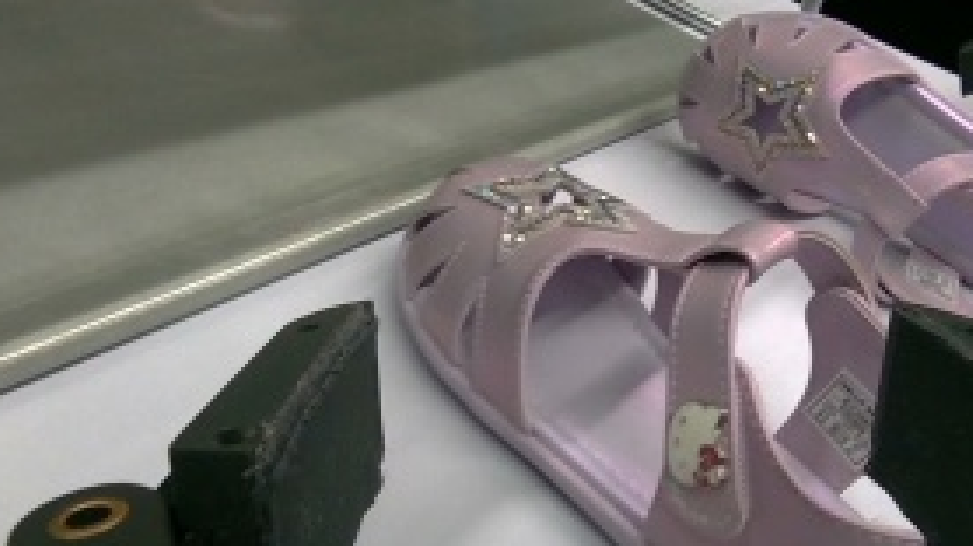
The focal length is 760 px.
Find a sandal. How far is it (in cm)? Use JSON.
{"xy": [572, 302], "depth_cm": 22.3}
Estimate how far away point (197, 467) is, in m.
0.07
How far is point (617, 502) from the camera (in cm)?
17.4
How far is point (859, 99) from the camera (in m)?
0.29
